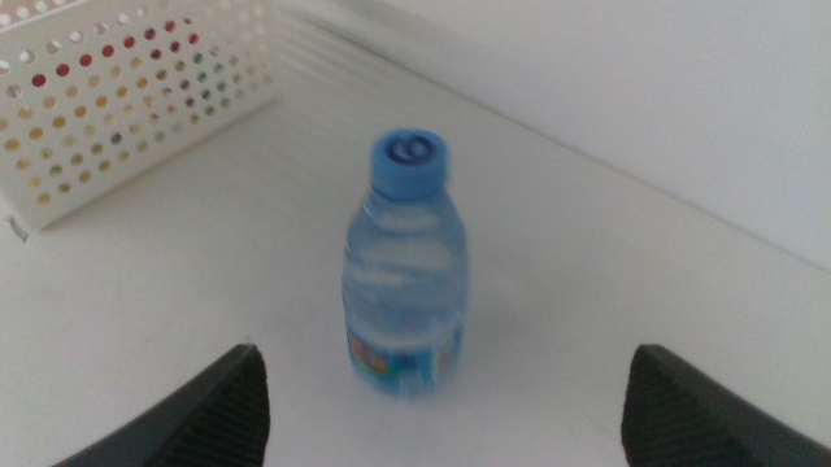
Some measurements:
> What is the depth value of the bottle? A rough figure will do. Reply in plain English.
The distance from the camera to the bottle is 10 inches.
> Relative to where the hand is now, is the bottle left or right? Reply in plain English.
To reach the bottle, the hand has to go left.
